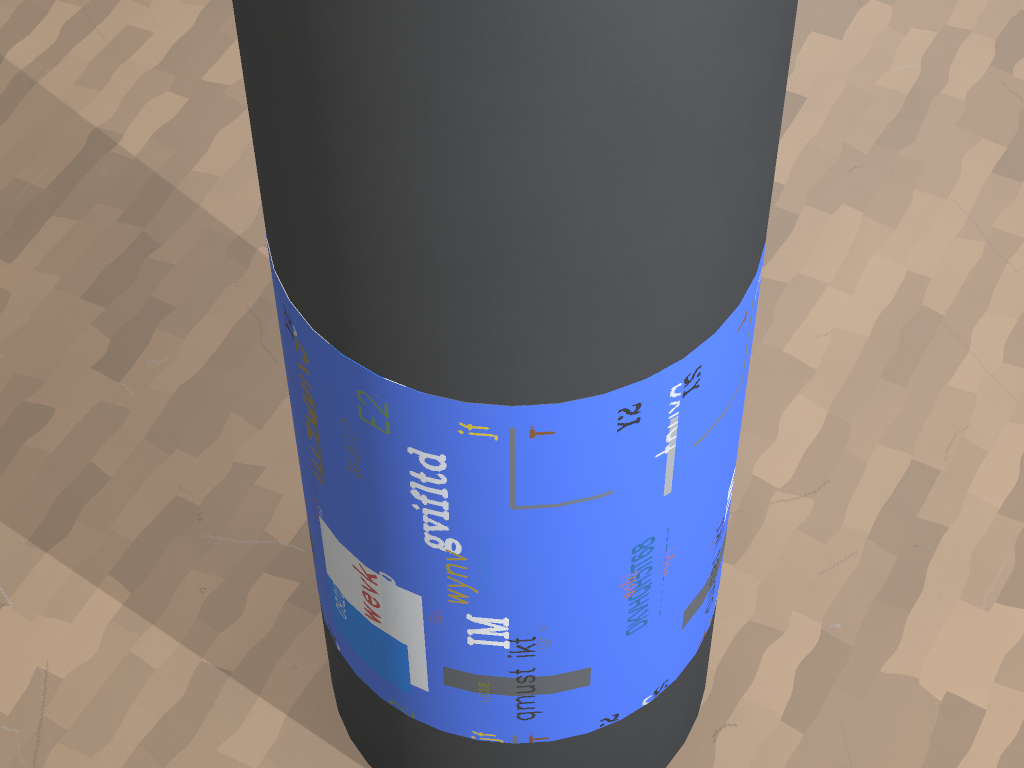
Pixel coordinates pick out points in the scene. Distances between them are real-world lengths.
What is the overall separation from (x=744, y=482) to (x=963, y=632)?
0.07 meters

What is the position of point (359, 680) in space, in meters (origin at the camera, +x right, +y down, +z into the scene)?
(-0.032, 0.063, 0.443)

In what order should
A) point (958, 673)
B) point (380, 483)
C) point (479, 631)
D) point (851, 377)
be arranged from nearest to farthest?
point (380, 483)
point (479, 631)
point (958, 673)
point (851, 377)

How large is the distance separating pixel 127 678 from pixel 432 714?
0.09m

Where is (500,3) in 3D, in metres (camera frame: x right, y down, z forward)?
(-0.002, -0.050, 0.277)

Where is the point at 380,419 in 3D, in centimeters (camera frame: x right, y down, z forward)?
(-2.2, 0.6, 35.5)

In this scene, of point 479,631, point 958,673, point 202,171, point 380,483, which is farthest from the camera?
point 202,171

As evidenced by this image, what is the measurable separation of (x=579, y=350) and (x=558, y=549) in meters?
0.06

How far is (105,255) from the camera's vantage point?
56.8cm

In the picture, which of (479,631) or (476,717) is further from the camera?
(476,717)

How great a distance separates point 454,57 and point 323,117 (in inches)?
1.17

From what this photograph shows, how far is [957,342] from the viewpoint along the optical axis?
54.8 cm

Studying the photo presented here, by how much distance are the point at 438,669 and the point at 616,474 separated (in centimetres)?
7.3

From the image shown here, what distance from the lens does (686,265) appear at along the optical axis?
0.33 metres

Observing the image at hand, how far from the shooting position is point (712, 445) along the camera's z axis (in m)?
0.38

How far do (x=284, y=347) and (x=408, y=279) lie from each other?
0.06 metres

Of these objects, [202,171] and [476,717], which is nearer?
[476,717]

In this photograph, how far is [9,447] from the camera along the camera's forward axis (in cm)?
52.9

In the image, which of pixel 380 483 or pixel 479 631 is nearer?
pixel 380 483

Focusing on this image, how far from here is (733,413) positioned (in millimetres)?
385

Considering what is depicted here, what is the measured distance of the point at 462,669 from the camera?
0.41m

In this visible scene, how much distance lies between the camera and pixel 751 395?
1.765 feet

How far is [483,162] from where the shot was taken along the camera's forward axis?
29.7 cm
